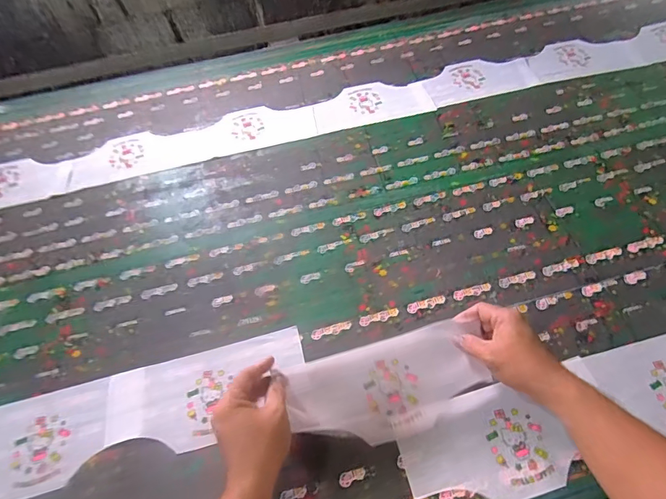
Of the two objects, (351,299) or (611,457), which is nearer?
(611,457)

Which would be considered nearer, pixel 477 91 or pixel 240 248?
pixel 240 248

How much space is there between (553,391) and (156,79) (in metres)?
1.162

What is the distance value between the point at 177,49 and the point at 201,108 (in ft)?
2.769

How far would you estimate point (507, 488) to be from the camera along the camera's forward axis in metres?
0.494

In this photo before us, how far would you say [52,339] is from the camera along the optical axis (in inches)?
28.62

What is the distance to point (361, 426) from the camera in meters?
0.557

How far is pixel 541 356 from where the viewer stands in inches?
18.10

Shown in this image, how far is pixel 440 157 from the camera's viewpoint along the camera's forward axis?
2.711 feet

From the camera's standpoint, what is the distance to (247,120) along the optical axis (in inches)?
38.50

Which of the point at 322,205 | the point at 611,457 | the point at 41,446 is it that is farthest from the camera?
the point at 322,205

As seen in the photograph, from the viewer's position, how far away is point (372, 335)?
63.5 centimetres

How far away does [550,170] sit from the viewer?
2.519ft

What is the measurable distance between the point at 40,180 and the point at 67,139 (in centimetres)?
12.8

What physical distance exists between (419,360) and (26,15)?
1804 mm

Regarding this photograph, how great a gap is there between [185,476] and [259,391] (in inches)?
6.01

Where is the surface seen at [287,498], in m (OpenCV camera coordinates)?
(-0.055, 0.312, 0.531)

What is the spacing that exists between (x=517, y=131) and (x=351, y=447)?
68.9 cm

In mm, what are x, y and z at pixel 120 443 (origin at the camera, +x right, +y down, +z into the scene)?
(-290, 268, 610)

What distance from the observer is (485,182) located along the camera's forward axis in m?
0.774

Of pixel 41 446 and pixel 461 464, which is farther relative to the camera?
pixel 41 446

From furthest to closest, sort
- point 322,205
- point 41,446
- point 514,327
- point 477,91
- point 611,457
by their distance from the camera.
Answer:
point 477,91 > point 322,205 > point 41,446 > point 514,327 > point 611,457

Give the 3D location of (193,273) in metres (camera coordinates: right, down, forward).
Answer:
(-0.238, 0.042, 0.756)
